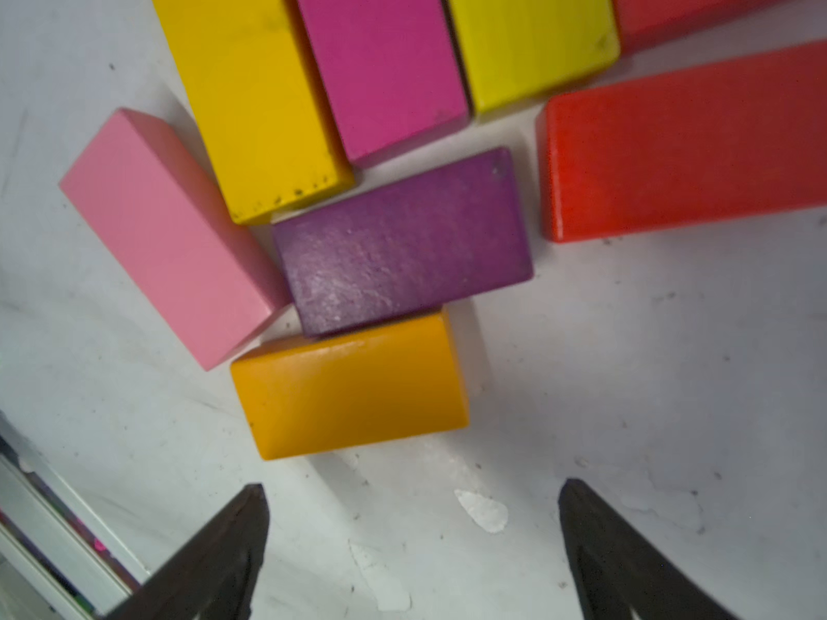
Should the hand be moved left or right to match up with the slightly blurred red block at <709, 134>? Answer: right
Which way, up or down in the wrist camera picture, should the jaws move so they point straight at the slightly blurred red block at <709, 134>? Answer: up
the depth at the slightly blurred red block at <709, 134>? Round it. Answer: ~7 centimeters
